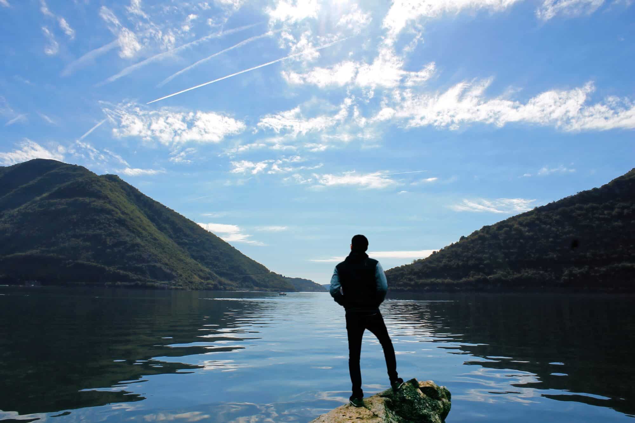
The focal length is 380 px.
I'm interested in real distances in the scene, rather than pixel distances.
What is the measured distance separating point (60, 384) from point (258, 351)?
27.4 ft

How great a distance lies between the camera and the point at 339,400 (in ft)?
33.3

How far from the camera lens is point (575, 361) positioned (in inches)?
598

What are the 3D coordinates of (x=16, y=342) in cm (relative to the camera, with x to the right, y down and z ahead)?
(-1444, 630, 1841)

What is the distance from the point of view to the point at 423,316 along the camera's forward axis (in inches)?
1585

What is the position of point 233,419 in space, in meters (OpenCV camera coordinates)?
(-1.89, 4.68, 8.62)

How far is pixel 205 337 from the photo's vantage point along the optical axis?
2231 cm

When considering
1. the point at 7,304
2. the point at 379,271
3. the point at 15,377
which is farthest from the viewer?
the point at 7,304

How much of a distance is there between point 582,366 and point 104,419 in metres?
15.7

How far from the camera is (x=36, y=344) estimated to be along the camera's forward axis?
1819cm

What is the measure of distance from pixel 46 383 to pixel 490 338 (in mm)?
21682

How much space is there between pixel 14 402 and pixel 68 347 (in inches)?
363

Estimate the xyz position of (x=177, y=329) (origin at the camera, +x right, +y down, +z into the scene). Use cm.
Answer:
(-960, 813, 2641)

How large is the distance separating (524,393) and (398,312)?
119 ft

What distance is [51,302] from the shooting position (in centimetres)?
5247

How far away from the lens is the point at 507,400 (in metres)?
10.2

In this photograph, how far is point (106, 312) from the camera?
39.0 meters

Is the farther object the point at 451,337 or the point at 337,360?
the point at 451,337

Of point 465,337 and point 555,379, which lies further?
point 465,337

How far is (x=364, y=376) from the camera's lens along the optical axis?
12992 mm

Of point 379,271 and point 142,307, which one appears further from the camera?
point 142,307

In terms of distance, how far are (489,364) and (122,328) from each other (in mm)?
22478

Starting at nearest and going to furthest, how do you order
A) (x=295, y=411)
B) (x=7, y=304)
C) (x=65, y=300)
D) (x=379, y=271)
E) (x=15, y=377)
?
(x=379, y=271) < (x=295, y=411) < (x=15, y=377) < (x=7, y=304) < (x=65, y=300)
